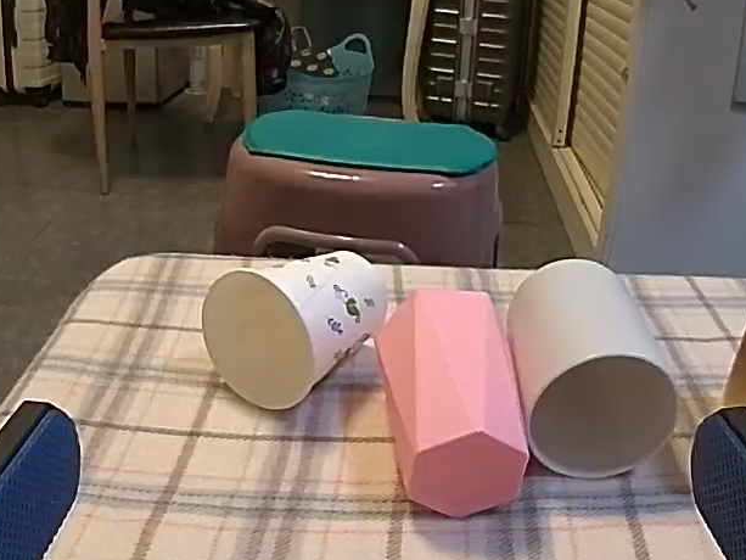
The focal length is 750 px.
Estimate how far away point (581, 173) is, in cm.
189.1
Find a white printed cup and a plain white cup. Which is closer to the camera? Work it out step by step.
White printed cup: pixel (291, 340), depth ≈ 34.6 cm
Plain white cup: pixel (589, 370), depth ≈ 30.4 cm
Depths: 30.4 < 34.6
Closer: plain white cup
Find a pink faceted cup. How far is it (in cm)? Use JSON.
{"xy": [455, 419], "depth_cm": 28.8}
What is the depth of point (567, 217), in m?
1.831
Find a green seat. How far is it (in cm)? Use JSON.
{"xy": [371, 143], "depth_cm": 91.0}
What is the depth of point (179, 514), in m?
0.290
